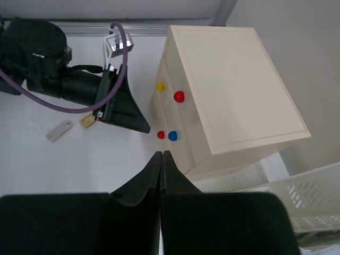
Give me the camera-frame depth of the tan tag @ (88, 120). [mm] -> 485 millimeters.
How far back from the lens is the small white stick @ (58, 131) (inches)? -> 18.1 inches.
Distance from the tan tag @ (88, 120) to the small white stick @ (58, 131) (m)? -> 0.068 meters.
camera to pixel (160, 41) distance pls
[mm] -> 661 millimeters.
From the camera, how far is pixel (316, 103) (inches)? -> 19.4 inches.
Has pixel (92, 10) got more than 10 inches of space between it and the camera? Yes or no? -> Yes.
